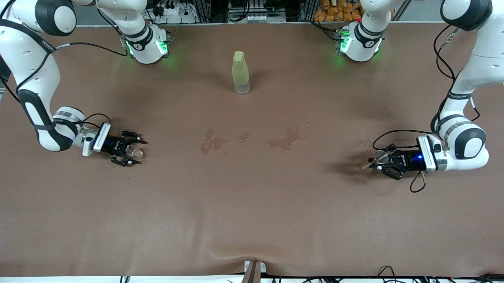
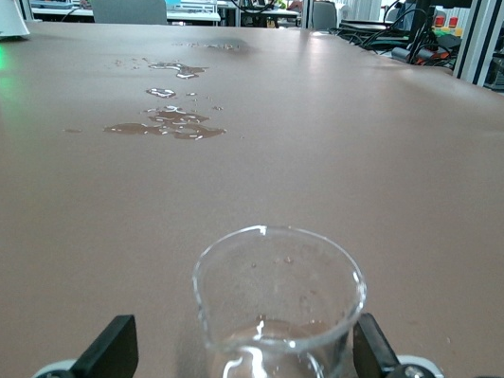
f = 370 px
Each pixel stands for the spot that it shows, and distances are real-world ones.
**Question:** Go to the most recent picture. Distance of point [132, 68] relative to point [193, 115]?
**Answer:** approximately 31.5 centimetres

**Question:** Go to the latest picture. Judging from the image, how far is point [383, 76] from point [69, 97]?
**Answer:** approximately 55.1 centimetres

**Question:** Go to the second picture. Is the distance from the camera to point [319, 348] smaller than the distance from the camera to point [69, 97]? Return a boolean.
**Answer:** true

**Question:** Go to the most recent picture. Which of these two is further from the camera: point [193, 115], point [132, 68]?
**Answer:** point [132, 68]

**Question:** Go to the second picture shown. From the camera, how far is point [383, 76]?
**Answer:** approximately 70.5 centimetres

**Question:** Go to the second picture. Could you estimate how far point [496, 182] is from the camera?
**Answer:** approximately 30.5 centimetres

